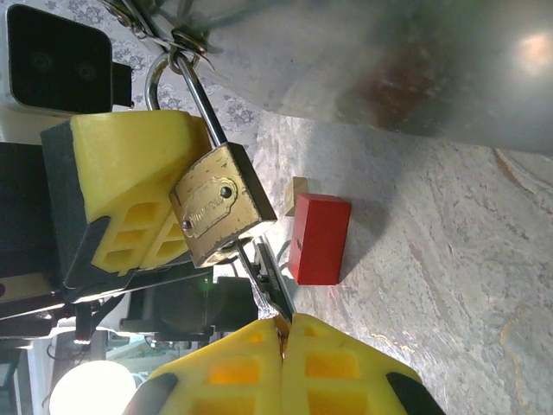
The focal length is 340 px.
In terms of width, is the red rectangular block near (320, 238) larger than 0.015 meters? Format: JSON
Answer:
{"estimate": true}
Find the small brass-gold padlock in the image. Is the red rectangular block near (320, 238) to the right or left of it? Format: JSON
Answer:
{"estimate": "right"}
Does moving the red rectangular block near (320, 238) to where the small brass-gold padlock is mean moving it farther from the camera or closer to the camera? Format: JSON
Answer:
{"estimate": "closer"}
